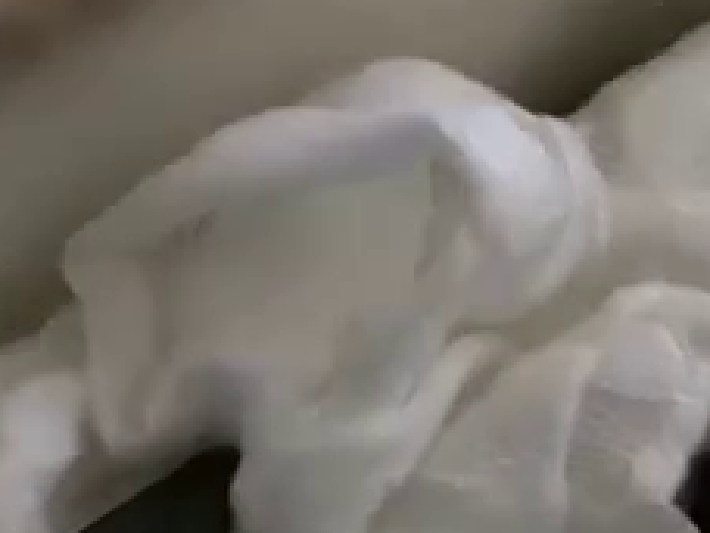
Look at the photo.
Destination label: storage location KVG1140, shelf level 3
What's the range from the camera to pixel (369, 453) in cm?
Answer:
8.9 cm
how far between pixel (250, 478) and the point at (428, 225)
Use cm.
Answer:
2.9 cm
Please report the distance between the lens and the point at (428, 225). Use cm.
Answer:
9.7 cm
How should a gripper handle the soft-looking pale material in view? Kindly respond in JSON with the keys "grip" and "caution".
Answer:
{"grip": "Pinch a raised fold gently", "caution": "Lift slowly, as the thin material may snag or tear"}
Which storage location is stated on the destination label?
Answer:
The stated storage location is KVG1140.
What distance is pixel (583, 428) from the camera at in cm?
Answer:
9.2 cm
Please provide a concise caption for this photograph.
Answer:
Crumpled, translucent pale material
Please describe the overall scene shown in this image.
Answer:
The image shows a close view of a crumpled, whitish material with loose folds and partly translucent areas. A plain greyish-beige surface lies behind it, and dark areas are visible near the bottom edge. The picture is rather blurred, so the exact nature of the material is not certain.
